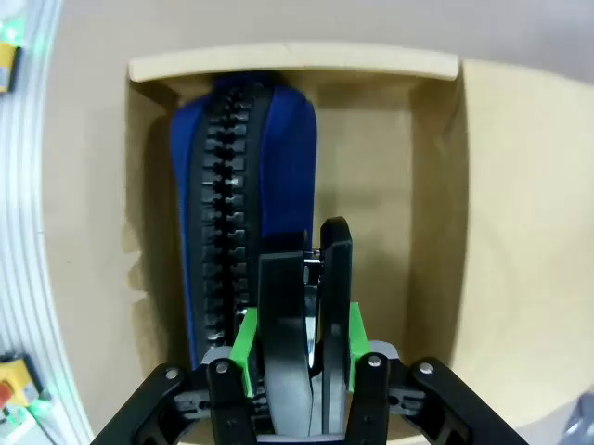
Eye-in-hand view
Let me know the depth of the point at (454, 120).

around 17.2 centimetres

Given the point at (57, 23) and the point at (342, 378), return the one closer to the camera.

the point at (342, 378)

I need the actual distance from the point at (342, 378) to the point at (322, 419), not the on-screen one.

around 2.2 centimetres

